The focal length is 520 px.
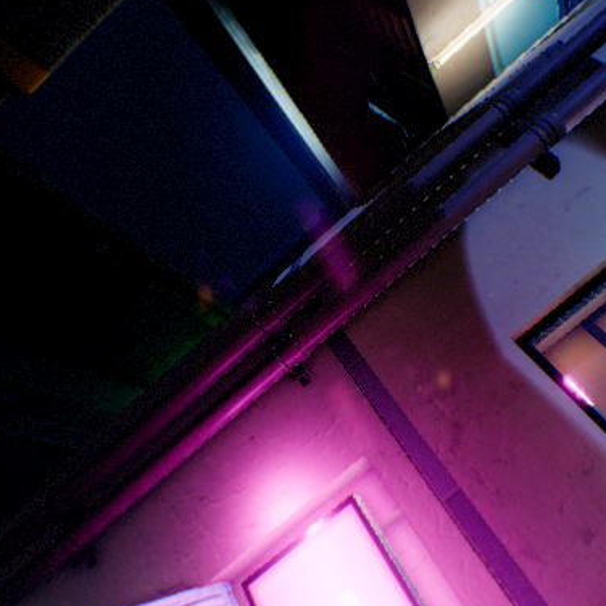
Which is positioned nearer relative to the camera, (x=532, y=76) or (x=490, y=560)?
(x=490, y=560)

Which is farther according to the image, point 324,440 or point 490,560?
point 324,440

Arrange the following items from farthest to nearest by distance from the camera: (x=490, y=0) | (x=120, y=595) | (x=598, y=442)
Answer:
1. (x=490, y=0)
2. (x=120, y=595)
3. (x=598, y=442)

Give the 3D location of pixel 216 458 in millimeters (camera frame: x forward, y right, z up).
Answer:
(4389, -721, -1348)

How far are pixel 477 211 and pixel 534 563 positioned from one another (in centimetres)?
262

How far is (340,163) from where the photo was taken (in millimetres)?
14918

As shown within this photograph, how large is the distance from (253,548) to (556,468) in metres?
2.34

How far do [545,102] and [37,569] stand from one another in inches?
228

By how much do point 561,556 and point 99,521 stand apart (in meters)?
3.55

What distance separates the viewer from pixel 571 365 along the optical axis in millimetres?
3872

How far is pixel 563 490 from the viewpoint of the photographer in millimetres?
3001

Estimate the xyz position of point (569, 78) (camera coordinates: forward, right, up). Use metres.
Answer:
(4.26, 2.22, 1.84)

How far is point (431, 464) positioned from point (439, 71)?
759 centimetres

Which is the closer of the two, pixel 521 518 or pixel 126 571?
pixel 521 518

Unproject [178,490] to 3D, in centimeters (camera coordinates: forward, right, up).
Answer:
(445, -107, -164)

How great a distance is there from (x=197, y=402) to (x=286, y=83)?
10188mm

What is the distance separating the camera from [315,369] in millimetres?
4276

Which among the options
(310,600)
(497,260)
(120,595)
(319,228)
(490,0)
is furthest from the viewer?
(319,228)

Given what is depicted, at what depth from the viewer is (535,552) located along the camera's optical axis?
9.62 feet

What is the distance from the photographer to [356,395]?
13.1 feet

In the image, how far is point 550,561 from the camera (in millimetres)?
2873

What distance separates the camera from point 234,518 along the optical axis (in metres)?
4.06

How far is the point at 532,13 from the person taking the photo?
903 cm
